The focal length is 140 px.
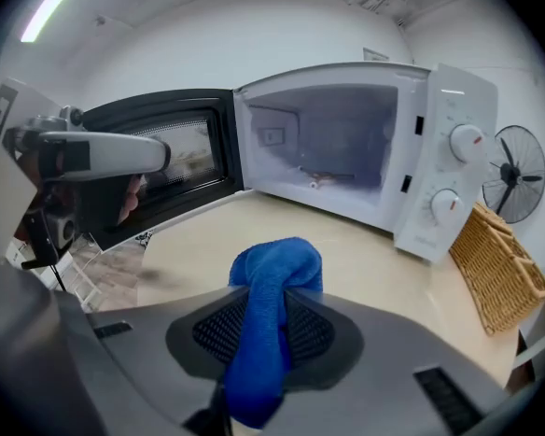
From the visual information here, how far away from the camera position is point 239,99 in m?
0.244

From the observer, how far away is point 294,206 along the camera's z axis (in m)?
0.306

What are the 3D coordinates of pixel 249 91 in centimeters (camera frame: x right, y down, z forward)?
(-4.3, -25.5, 22.6)

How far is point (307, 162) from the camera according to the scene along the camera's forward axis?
476 mm

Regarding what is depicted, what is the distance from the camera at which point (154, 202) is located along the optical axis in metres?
0.220

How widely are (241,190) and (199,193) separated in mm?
112

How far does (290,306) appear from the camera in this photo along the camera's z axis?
9.0cm

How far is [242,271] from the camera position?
0.380ft

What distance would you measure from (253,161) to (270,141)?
4.70 inches

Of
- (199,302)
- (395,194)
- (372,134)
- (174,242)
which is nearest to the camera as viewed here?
(199,302)

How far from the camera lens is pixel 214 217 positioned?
0.933 feet

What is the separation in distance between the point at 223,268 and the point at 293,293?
0.119 meters

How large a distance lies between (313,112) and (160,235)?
21.38 inches

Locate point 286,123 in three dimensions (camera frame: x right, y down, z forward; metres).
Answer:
(0.050, -0.312, 0.416)

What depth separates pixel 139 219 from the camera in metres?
0.204

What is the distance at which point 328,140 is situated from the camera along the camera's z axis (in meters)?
0.407

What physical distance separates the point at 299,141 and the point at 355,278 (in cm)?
47.1

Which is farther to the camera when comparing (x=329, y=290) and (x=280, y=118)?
(x=280, y=118)

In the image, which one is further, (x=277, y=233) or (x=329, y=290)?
(x=277, y=233)

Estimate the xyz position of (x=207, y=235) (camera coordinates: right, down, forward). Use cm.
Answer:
(-11.5, 3.2, 23.4)

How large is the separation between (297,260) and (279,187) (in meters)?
0.226

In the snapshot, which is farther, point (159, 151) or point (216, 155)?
point (216, 155)

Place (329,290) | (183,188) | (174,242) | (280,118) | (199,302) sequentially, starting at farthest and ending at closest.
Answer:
(280,118)
(183,188)
(174,242)
(329,290)
(199,302)
